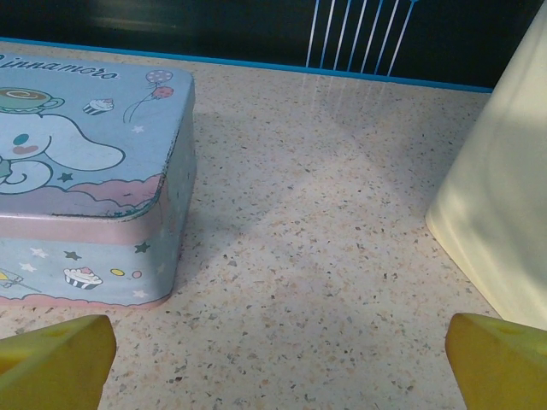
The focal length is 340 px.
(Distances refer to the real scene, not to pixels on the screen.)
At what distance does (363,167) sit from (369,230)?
7.0 cm

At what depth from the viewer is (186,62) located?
0.386 metres

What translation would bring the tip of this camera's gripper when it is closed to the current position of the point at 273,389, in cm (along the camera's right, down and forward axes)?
(-0.2, 5.0, 6.3)

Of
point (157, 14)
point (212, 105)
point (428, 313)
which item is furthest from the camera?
point (157, 14)

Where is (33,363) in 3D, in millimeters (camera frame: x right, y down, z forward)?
(-48, 31, 67)

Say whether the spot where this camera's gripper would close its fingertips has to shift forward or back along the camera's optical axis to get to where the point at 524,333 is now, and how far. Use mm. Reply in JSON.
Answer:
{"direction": "back", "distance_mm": 17}

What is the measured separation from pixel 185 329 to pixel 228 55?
1.202 ft

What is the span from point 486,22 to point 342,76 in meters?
0.179

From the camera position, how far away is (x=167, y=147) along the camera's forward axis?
15.5cm

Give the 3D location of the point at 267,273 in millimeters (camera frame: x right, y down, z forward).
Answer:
(-4, 39, 200)

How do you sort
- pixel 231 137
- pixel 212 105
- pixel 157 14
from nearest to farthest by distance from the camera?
pixel 231 137, pixel 212 105, pixel 157 14

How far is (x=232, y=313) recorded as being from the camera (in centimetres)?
18.0

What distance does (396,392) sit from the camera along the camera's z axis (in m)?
0.160

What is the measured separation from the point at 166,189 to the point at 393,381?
14.3 centimetres

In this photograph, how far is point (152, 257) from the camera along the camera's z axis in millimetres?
151

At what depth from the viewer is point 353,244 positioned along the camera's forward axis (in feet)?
0.728

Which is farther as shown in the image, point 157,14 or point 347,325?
point 157,14

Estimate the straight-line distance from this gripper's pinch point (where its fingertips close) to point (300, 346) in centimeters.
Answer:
8.7

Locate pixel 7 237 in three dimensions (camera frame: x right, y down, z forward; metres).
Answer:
(-0.106, 0.011, 0.131)

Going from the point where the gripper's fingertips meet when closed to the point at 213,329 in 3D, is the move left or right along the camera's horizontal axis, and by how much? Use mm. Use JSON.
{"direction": "left", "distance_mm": 33}

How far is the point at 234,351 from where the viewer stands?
0.166 meters

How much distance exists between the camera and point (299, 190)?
9.99 inches

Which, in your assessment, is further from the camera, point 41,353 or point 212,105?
point 212,105

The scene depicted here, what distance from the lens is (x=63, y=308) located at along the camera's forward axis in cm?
17.2

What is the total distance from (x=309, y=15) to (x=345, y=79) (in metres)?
0.087

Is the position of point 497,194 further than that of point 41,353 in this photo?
Yes

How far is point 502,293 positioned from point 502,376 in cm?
14.2
